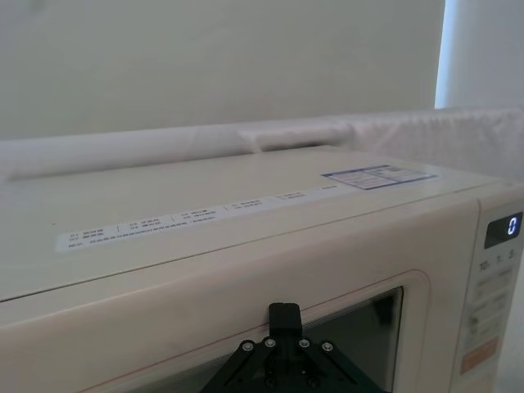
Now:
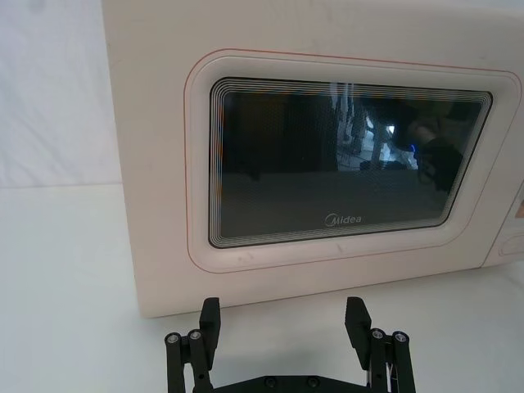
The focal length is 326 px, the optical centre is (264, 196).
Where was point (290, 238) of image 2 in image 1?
out of view
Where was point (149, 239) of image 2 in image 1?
out of view
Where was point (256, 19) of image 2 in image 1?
[78, 361]
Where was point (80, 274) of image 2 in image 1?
out of view
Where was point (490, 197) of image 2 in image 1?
[428, 371]
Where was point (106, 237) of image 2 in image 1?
out of view
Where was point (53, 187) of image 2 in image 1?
out of view
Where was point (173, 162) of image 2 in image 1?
out of view
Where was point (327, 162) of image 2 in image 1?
out of view
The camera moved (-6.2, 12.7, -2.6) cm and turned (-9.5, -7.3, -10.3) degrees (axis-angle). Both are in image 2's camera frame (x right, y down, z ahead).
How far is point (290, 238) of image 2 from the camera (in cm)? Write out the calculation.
Match in image 1: out of view, so can't triangulate
Estimated depth ~ 26.3 cm
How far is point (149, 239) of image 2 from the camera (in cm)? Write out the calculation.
Match in image 1: out of view, so can't triangulate
Estimated depth ~ 21.8 cm
